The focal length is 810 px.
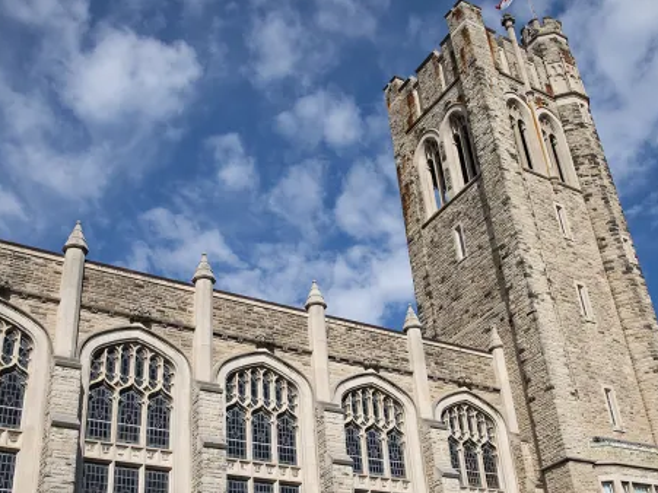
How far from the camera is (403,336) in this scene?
27824 millimetres

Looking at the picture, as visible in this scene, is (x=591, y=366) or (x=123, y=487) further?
(x=591, y=366)

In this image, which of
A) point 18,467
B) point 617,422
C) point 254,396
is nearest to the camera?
point 18,467

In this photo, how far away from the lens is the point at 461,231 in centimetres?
3497

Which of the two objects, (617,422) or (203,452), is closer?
(203,452)

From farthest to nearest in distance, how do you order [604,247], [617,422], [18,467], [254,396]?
[604,247], [617,422], [254,396], [18,467]

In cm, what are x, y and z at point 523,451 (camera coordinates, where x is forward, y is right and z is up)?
(2746, 668, -705)

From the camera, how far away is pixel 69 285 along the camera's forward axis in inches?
852

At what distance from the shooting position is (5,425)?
19489mm

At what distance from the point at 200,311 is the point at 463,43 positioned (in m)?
20.5

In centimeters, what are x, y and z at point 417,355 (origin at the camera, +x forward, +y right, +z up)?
(2732, 303, -369)

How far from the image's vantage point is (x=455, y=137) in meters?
37.8

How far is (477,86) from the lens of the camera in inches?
1388

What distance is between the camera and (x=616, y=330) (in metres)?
31.7

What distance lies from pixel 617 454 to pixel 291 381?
11.6 meters

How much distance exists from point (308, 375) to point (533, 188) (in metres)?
14.5

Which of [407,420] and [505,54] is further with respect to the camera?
[505,54]

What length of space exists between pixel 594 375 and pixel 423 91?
17.7 m

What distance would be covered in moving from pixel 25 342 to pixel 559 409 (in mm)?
16835

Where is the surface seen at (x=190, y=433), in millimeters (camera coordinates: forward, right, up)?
(21654, -3691, -5010)

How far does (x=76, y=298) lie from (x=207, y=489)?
608cm

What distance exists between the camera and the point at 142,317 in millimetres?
22551

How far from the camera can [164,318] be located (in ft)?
75.0
